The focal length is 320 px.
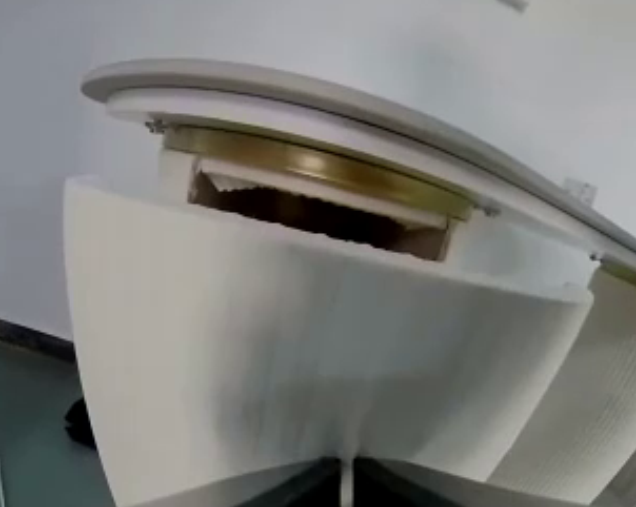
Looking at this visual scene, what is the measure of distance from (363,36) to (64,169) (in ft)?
2.709

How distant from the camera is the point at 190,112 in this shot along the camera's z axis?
17.2 cm

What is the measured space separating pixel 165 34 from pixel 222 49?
153 mm

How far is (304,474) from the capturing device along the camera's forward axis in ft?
0.288

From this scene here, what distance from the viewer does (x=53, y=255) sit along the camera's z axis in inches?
31.50

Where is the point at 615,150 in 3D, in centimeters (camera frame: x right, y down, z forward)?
(88.9, -35.3, 73.1)

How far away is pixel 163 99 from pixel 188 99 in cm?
1.8

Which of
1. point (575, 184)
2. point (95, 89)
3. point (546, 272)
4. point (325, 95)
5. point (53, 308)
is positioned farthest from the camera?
point (53, 308)

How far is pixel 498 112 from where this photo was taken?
2.370 feet

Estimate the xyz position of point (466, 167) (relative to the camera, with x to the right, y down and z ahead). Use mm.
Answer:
(90, -55, 183)

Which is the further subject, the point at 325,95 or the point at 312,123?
the point at 312,123

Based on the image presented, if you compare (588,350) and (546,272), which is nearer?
(588,350)

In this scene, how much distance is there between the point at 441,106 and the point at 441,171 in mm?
662

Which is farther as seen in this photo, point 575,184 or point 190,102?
point 575,184

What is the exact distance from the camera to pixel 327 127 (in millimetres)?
167

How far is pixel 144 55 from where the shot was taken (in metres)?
0.686

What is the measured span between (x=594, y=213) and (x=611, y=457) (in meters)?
0.652

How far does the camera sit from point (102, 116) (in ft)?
2.338

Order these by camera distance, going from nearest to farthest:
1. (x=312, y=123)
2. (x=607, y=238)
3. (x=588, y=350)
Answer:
(x=312, y=123)
(x=607, y=238)
(x=588, y=350)

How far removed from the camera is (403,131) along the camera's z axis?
0.162m

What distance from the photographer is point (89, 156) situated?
0.739 meters

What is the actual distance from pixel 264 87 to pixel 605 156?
1.076 meters

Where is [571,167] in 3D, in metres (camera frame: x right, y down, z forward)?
(0.711, -0.272, 0.749)
